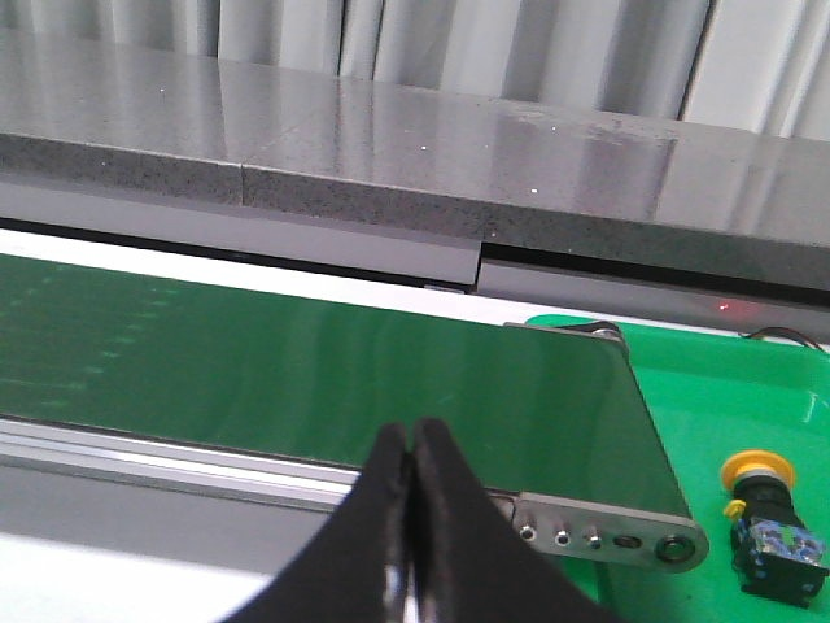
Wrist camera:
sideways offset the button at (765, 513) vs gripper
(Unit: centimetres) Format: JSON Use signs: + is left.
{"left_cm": -17.9}
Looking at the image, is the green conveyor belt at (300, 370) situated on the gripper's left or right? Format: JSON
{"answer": "left"}
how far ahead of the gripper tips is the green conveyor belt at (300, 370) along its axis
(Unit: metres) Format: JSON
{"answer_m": 0.205}
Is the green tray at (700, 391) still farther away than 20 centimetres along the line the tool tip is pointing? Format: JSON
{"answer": true}
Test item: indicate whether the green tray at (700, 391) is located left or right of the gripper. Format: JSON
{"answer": "right"}
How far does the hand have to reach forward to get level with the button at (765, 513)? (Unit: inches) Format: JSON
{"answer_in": 6.9}
